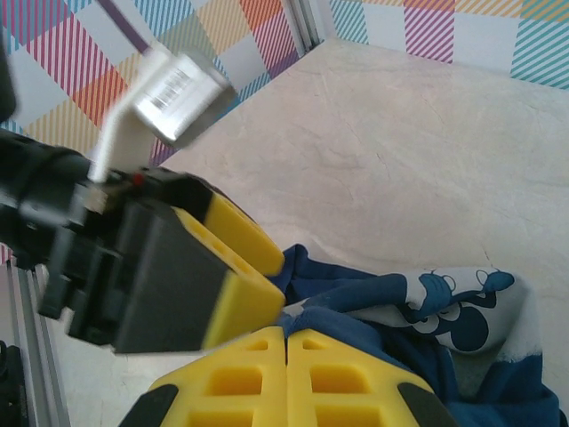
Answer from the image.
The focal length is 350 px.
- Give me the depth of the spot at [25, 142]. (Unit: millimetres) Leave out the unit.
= 177
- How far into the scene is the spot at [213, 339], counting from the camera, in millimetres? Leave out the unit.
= 136
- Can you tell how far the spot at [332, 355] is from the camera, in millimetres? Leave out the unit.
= 74
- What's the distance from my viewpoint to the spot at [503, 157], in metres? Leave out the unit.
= 0.403
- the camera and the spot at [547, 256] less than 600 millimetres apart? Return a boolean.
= True
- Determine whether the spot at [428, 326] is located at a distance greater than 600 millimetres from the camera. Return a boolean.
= False
